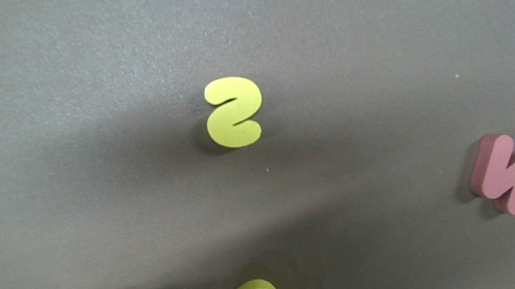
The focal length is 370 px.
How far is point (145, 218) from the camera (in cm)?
13.9
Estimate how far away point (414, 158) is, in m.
0.146
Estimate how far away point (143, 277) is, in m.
0.143
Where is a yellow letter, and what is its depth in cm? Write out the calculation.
Pixel: (238, 96)
Edges: (233, 77), (233, 147)
Span in pixels = 147 - 77 = 70 px
Real span ≈ 2.4 cm
Depth = focal length * real span / span in pixels = 370 * 2.4 / 70 = 12.7 cm
